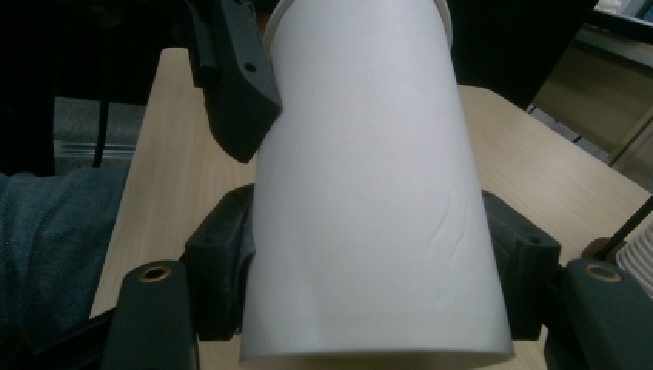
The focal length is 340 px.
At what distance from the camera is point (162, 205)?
230 millimetres

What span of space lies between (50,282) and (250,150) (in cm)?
25.4

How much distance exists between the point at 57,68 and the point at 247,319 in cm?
42.5

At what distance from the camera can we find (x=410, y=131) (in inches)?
2.72

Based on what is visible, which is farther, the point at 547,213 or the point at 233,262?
the point at 547,213

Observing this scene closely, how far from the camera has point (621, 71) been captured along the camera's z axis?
4.402 ft

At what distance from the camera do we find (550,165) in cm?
42.6

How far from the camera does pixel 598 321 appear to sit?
51 millimetres

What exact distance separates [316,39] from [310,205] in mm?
44

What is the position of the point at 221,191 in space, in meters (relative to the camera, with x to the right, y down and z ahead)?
(-0.079, 0.005, 0.253)

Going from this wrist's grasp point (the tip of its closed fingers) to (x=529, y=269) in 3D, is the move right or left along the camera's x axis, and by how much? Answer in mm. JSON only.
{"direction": "right", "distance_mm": 33}

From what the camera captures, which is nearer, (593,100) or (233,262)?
(233,262)

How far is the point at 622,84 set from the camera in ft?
4.395

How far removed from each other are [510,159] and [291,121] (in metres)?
0.413

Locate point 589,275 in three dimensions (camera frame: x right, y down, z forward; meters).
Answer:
(0.049, 0.017, 0.062)

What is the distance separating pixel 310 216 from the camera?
0.063 meters

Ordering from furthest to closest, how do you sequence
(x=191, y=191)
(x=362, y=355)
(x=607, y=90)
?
(x=607, y=90) → (x=191, y=191) → (x=362, y=355)

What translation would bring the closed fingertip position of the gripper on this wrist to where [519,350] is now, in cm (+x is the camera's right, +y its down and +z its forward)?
(10.6, 9.2, 8.5)

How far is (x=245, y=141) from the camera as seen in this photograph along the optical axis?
0.075 meters

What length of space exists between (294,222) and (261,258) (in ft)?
0.035

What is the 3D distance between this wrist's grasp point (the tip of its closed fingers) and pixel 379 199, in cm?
5.1

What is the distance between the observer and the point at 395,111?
70mm

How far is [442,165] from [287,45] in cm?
5.1

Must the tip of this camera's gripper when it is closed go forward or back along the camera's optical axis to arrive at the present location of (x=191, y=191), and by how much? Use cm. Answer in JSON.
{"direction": "forward", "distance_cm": 13.4}

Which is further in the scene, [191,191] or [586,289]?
[191,191]

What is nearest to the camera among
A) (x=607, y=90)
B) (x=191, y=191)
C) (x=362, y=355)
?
(x=362, y=355)

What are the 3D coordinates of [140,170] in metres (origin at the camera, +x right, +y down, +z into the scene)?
(-0.141, -0.011, 0.254)
